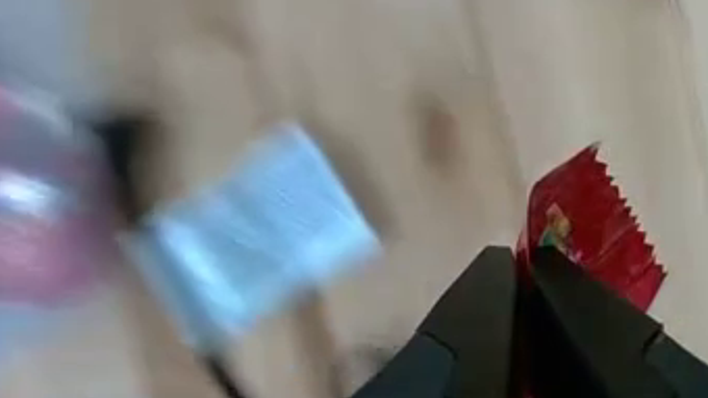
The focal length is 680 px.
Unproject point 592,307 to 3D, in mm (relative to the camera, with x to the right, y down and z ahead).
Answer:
(29, 13, 79)

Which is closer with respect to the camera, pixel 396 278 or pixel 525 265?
pixel 525 265

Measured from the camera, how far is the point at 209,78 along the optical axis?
0.292 metres

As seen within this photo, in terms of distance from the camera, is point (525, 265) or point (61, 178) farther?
point (61, 178)

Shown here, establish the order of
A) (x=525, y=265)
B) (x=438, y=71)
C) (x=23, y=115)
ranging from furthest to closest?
(x=23, y=115) > (x=438, y=71) > (x=525, y=265)

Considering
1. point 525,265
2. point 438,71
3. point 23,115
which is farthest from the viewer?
point 23,115

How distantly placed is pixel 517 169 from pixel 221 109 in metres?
0.127

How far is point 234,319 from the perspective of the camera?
0.306 meters

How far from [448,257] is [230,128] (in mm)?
107

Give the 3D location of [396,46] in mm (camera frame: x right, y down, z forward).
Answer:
(18, -63, 279)

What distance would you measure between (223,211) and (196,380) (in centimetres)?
7.6

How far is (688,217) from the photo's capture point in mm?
271

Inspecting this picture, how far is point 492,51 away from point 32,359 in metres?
0.239

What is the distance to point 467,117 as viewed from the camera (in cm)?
27.9

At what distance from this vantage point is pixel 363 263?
294mm

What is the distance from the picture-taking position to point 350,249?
29.4 centimetres

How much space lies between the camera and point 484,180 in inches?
11.08

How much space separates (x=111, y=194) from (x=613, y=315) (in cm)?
26.5

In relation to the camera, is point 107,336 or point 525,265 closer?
point 525,265

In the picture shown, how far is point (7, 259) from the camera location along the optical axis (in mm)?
316

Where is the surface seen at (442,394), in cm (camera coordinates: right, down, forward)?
(0.8, 1.8, 6.1)

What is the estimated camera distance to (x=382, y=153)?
0.286m

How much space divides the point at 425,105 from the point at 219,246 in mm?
107
